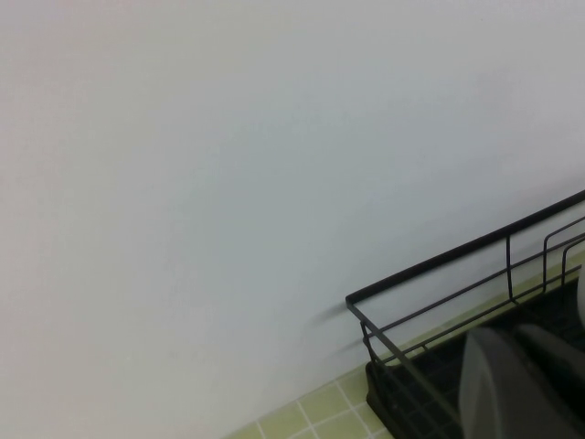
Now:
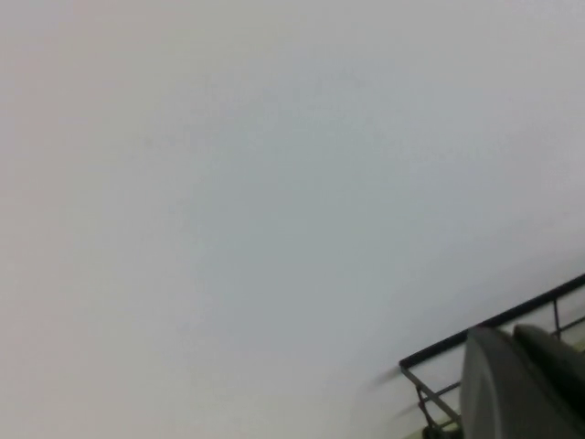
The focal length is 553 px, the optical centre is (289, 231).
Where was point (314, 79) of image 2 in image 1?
out of view
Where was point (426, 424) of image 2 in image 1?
[369, 359]
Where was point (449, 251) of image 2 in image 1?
[403, 182]
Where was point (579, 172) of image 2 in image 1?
[543, 102]
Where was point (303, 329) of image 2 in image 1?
[243, 261]
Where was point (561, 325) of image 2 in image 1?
[512, 262]
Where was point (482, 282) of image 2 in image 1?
[435, 216]
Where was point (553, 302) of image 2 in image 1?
[506, 239]
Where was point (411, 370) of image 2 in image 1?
[357, 306]
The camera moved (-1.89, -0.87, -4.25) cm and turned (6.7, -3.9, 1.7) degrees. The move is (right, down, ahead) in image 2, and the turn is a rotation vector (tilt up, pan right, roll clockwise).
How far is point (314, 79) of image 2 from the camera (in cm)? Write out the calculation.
Match in image 1: out of view, so can't triangulate
Depth ≈ 44.3 cm
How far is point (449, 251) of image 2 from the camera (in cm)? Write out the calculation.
Match in image 1: (403, 182)
Lens distortion: small
Corrected for the turn = (403, 182) rotated by (-6.7, 3.9, -1.7) degrees = (442, 243)
Disparity in y = 243 - 251 = -8 px, too small to triangulate
Depth ≈ 56.3 cm
